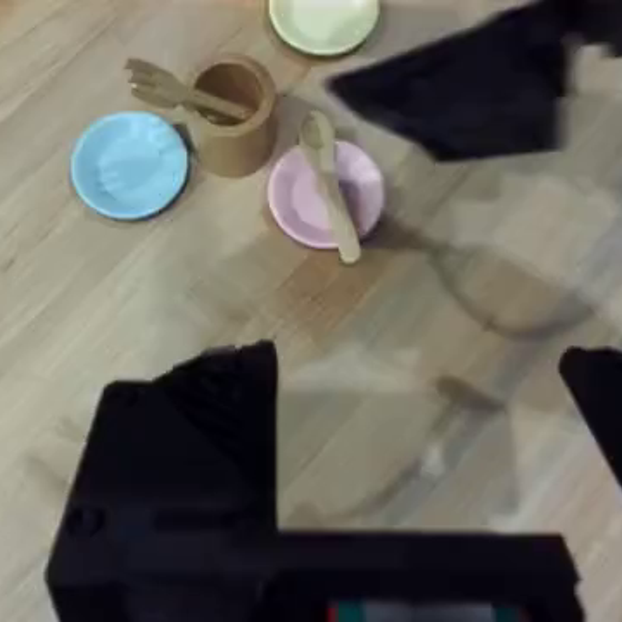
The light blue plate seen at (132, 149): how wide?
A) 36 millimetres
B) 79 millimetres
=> B
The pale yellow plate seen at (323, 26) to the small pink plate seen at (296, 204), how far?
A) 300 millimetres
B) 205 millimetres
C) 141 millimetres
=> C
